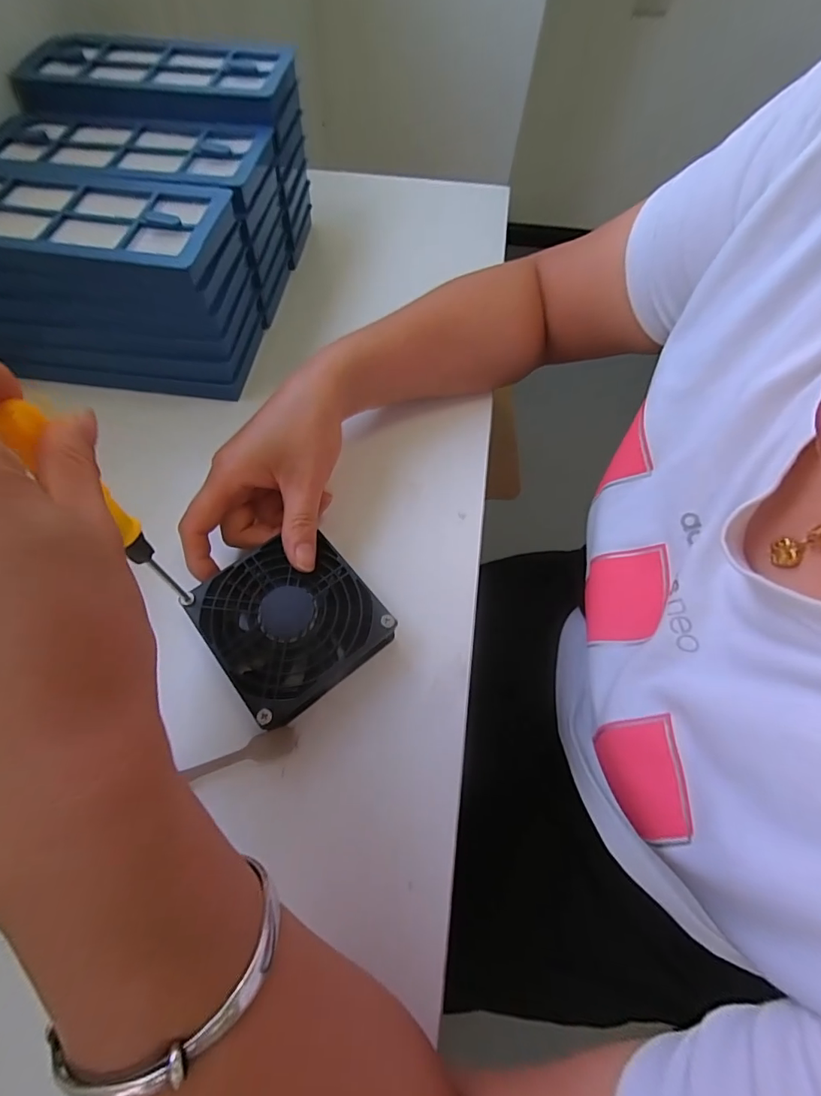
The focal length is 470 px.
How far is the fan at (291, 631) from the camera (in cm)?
28.1
